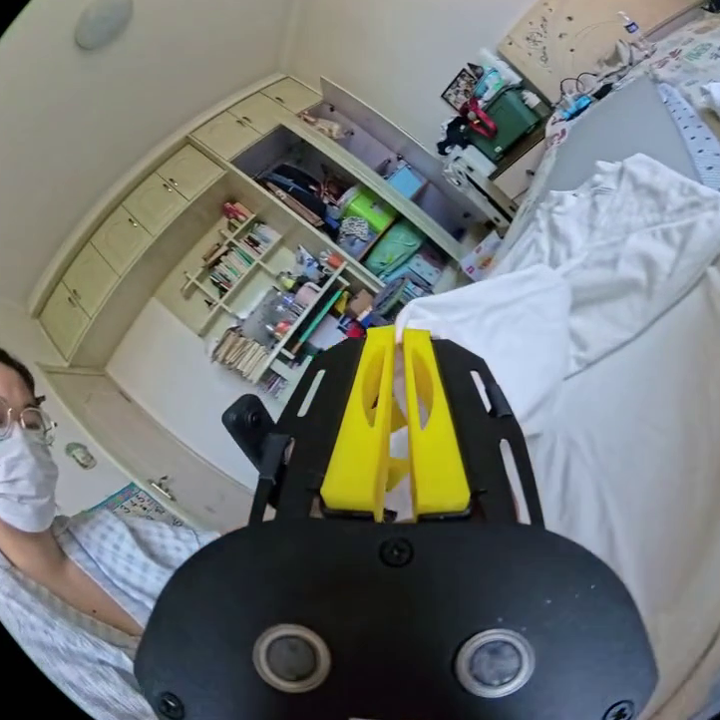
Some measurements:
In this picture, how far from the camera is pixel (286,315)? I'd say 97.8 in.
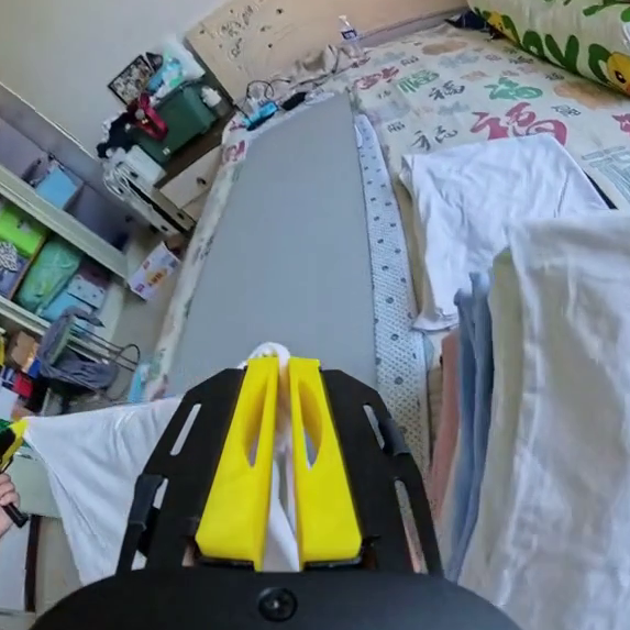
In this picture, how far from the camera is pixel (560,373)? I'd say 5.7 in.
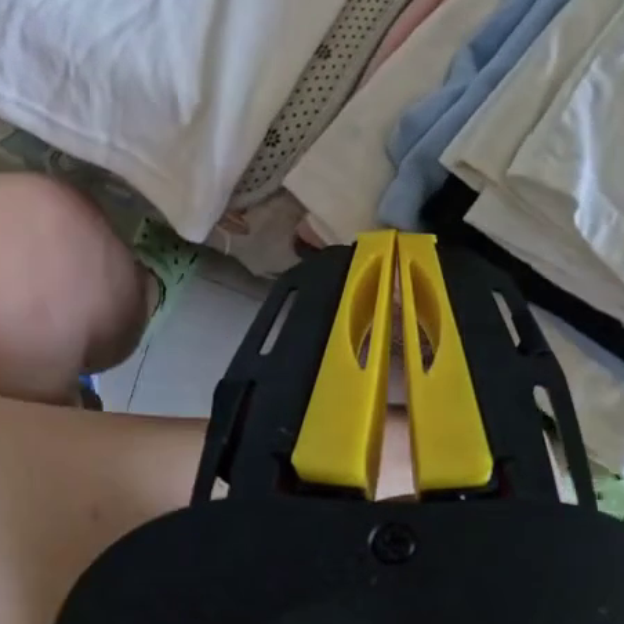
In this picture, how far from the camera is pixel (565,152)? I'd say 5.0 in.
